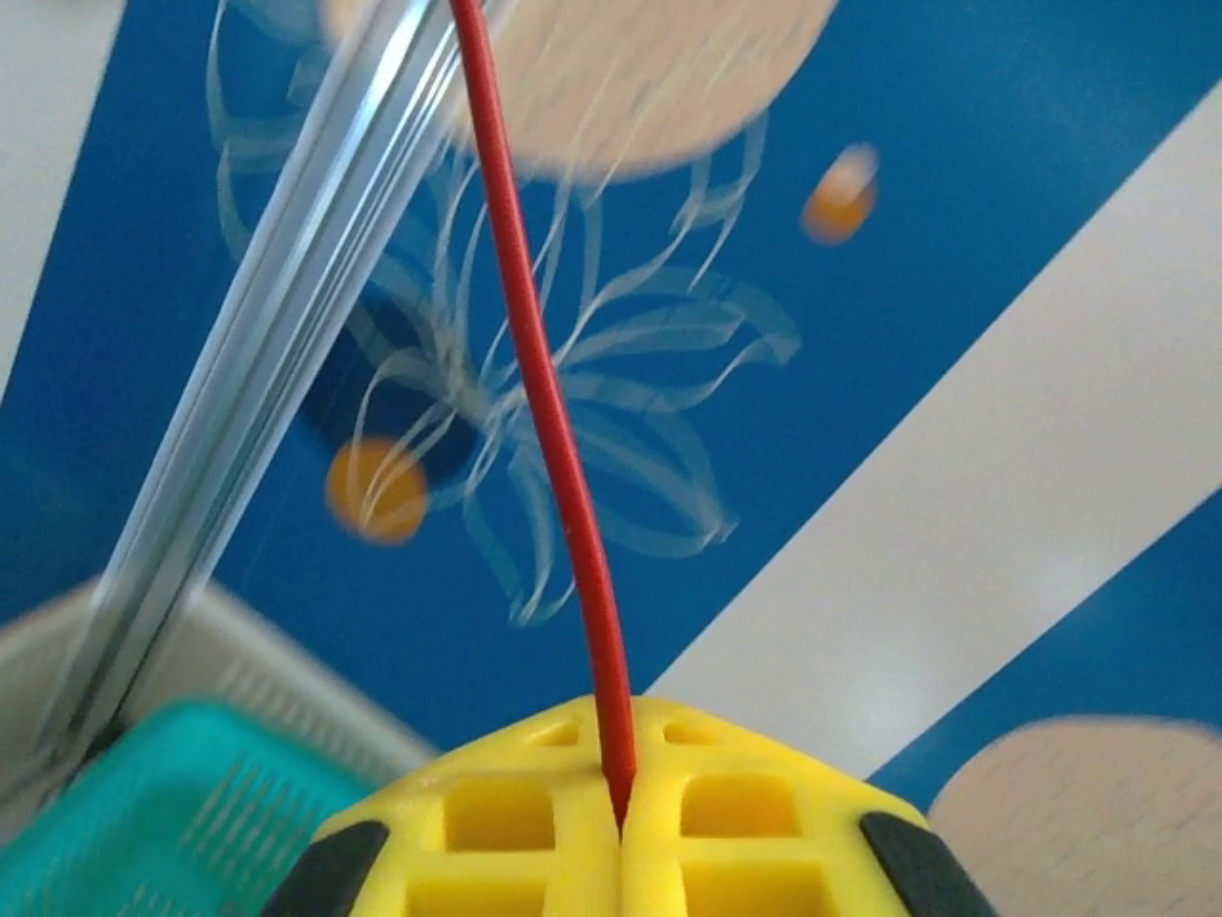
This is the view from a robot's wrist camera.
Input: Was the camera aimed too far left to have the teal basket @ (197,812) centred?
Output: no
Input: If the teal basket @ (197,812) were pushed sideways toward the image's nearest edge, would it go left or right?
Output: left
